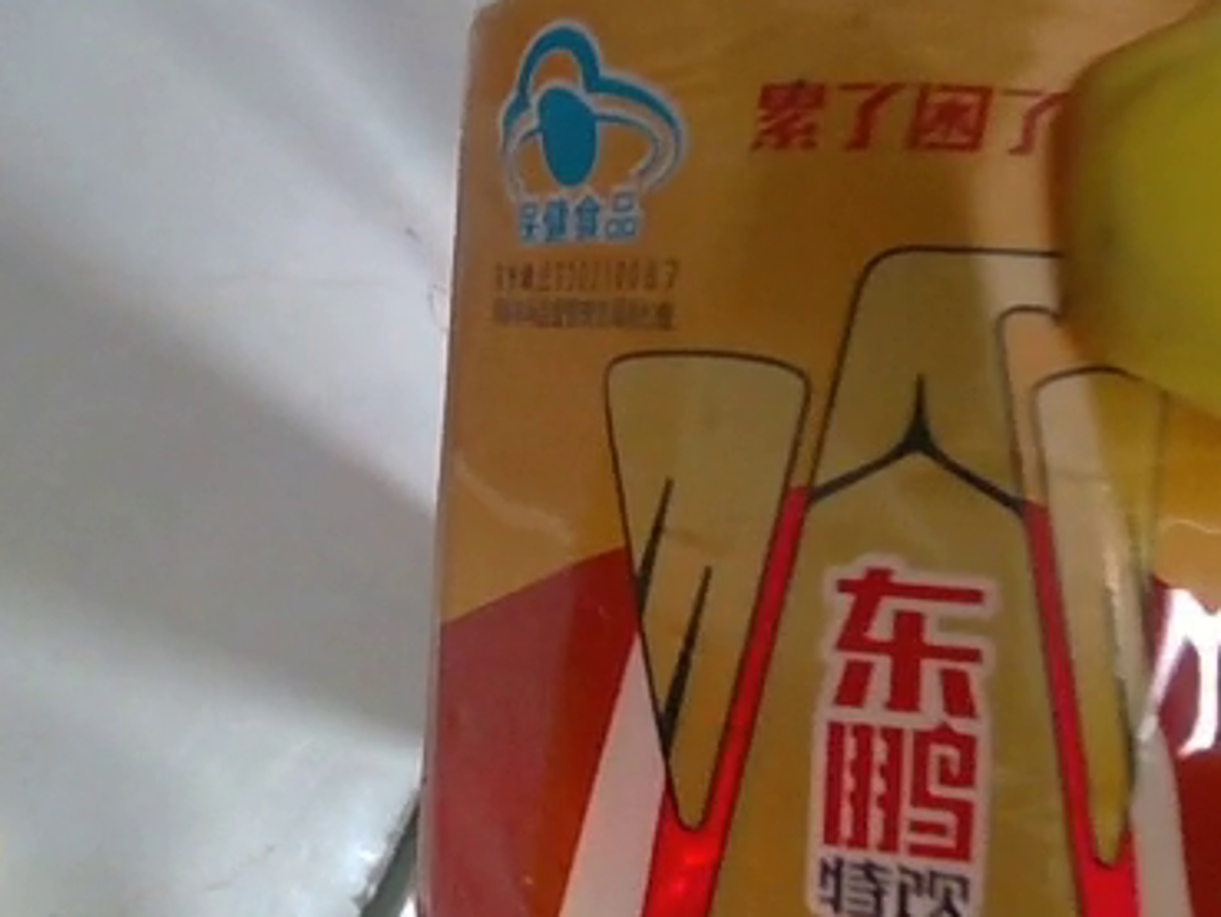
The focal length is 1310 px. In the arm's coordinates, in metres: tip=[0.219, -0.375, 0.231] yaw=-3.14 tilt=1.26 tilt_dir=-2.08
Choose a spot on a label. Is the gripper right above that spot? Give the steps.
Label: at (865, 531)
Going straight down, the gripper lands: left of the picture
Offset right in the picture ≈ -0.020 m, ignoring height (the point only appears right of the landing spot because of the viewpoint)
Offset up in the picture ≈ 0.008 m
Picture right, in the arm's axes = (cos(yaw), sin(yaw)) = (cos(-3.14), sin(-3.14)) = (-1.000, -0.002)
Picture up, in the arm's axes = (-sin(yaw), cos(yaw)) = (0.002, -1.000)
Move = offset right × picture right + offset up × picture up = -0.020 × (-1.000, -0.002) + 0.008 × (0.002, -1.000) = (0.020, -0.008) m
Target = tip + move = (0.219, -0.375) + (0.020, -0.008) = (0.239, -0.383) m
Length of the move = √(0.020² + (-0.008)²) = 0.022 m
Lined up (within 0.02 m)? 0.022 ≥ 0.02, so no
